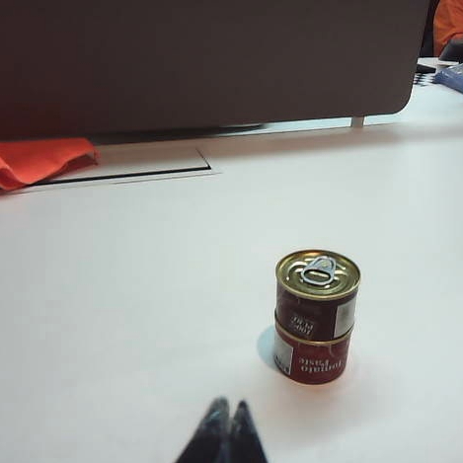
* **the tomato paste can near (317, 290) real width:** 4.8 centimetres
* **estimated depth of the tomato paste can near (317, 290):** 27.1 centimetres
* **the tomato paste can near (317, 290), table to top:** 7.2 centimetres
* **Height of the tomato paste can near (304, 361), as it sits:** 3.4 centimetres
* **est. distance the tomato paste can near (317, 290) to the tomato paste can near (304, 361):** 5.1 centimetres
